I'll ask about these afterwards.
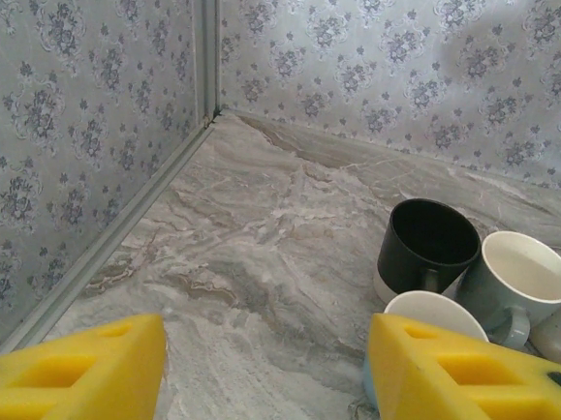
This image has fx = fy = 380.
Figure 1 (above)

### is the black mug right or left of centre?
right

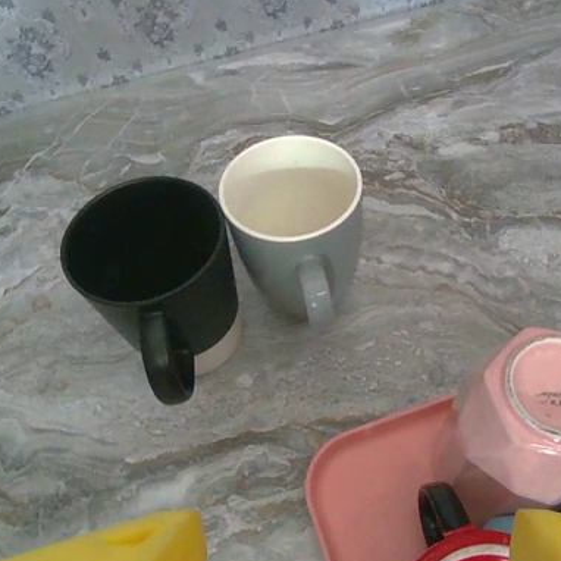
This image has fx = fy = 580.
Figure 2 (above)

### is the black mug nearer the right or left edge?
left

